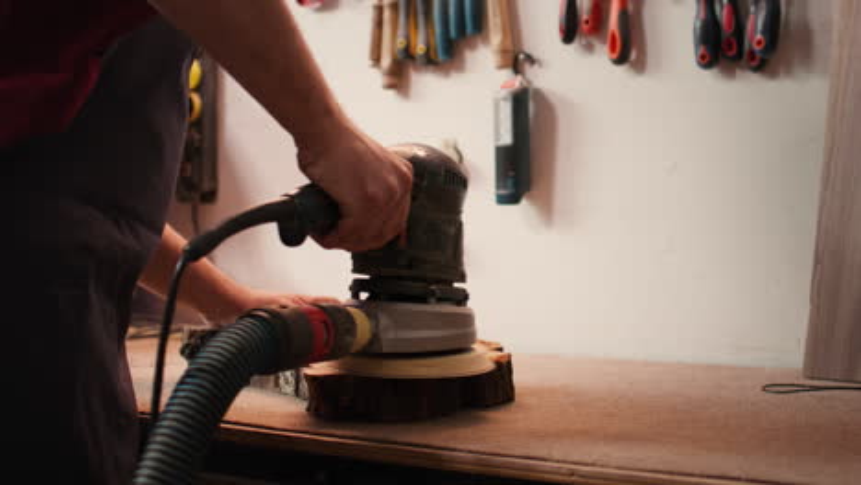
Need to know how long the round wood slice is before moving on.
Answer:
21.0 cm
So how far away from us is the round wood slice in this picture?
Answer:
101.1 cm
